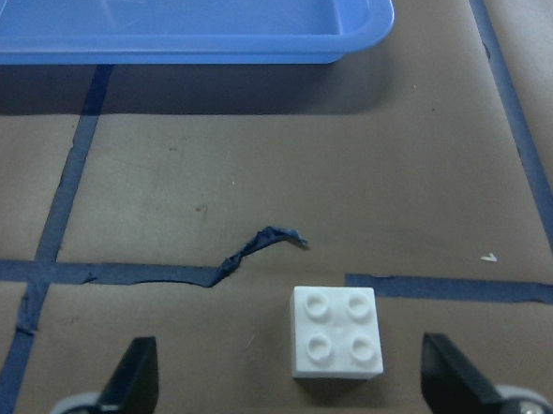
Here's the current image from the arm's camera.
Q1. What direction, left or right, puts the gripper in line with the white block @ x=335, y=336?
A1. right

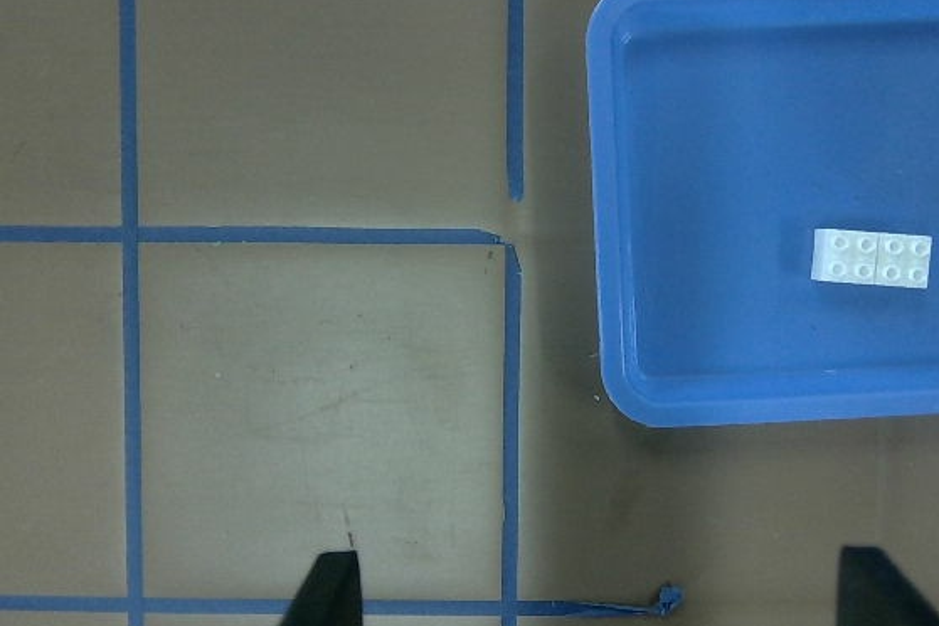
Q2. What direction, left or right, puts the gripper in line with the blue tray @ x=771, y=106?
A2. right

